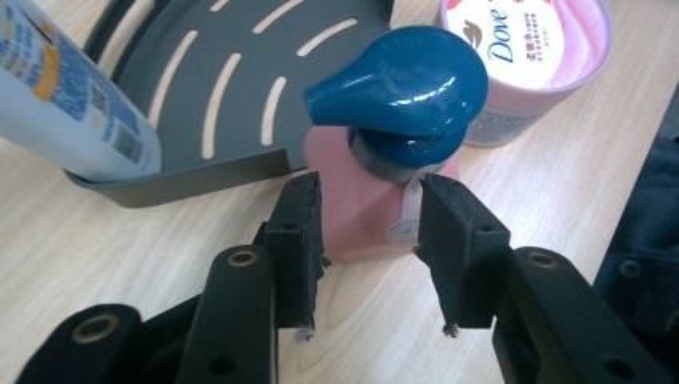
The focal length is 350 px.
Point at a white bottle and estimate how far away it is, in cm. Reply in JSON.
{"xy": [68, 103], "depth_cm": 14.4}
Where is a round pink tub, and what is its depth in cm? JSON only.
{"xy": [529, 68], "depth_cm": 18.2}
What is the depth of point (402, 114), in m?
0.08
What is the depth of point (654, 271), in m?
0.22
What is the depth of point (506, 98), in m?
0.19
